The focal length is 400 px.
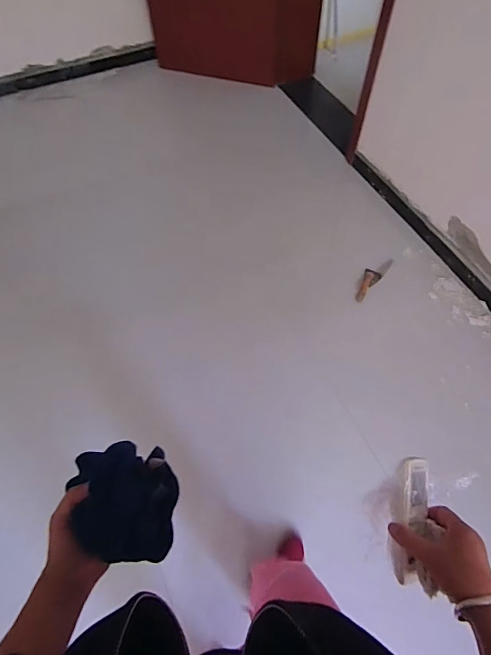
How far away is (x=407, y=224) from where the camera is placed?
2.08 meters

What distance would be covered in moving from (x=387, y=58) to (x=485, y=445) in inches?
68.01

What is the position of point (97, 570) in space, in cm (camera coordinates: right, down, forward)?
(-17.3, 28.3, 46.6)

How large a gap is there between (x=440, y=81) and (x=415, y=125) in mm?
199

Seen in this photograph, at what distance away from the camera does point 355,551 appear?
1.29m

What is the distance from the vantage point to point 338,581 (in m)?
1.25

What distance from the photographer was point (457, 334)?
5.473ft

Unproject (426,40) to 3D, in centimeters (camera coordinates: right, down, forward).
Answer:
(74.9, -118.4, 164.5)

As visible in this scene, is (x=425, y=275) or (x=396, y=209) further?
(x=396, y=209)

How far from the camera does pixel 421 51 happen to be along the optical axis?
1681mm

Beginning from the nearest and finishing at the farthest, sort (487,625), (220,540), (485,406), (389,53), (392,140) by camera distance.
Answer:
(487,625)
(220,540)
(485,406)
(389,53)
(392,140)

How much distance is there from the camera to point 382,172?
6.822 feet

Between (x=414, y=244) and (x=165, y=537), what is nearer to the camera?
(x=165, y=537)

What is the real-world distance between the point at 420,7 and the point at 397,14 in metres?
0.10

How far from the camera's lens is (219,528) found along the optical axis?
1303 mm

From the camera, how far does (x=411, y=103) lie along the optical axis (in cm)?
181.7

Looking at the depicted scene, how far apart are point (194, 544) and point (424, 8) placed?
2.17m

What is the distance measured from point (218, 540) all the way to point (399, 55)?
2079 mm

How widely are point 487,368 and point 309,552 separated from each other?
0.99 meters

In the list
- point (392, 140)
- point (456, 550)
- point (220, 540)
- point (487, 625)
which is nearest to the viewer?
point (487, 625)

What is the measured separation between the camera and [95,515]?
43.2 cm

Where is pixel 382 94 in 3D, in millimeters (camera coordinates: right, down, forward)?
(653, -1104, 1892)

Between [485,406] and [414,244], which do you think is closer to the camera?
[485,406]
